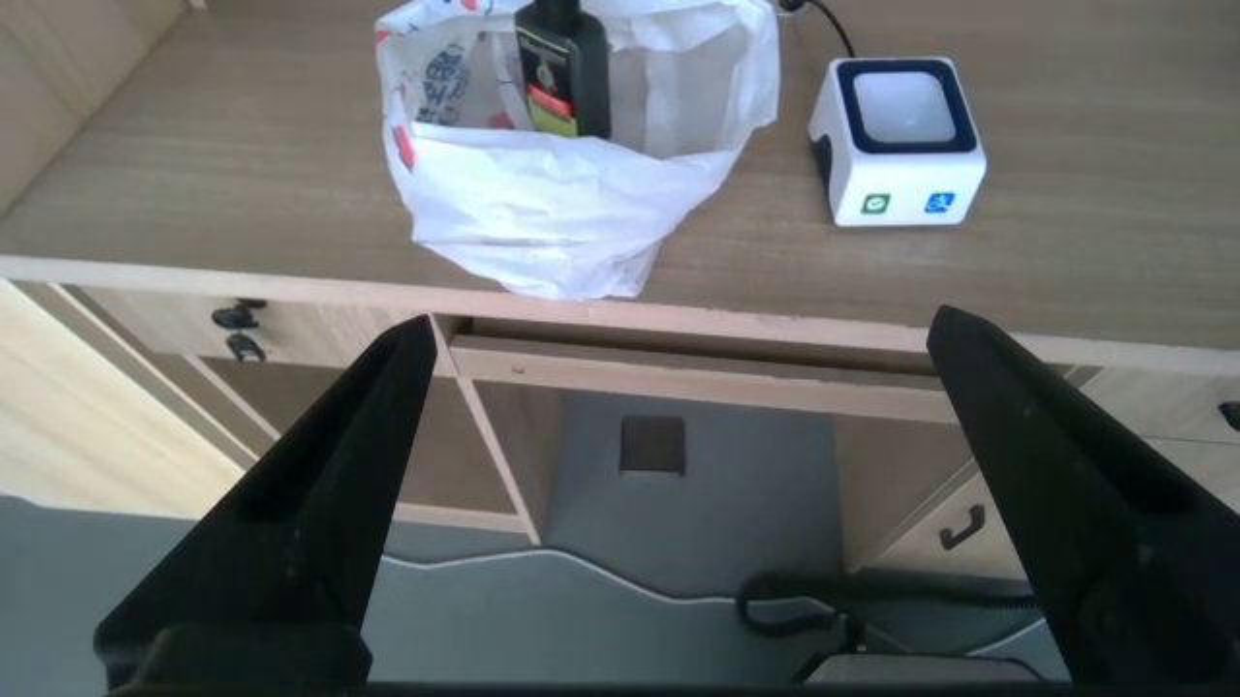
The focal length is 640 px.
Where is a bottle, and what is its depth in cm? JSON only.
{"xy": [562, 37], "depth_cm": 41.9}
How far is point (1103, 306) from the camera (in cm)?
42.9
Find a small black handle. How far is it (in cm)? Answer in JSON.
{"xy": [950, 539], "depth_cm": 80.0}
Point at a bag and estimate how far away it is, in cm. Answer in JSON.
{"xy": [549, 210], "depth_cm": 38.3}
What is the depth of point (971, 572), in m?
0.98
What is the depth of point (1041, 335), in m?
0.41
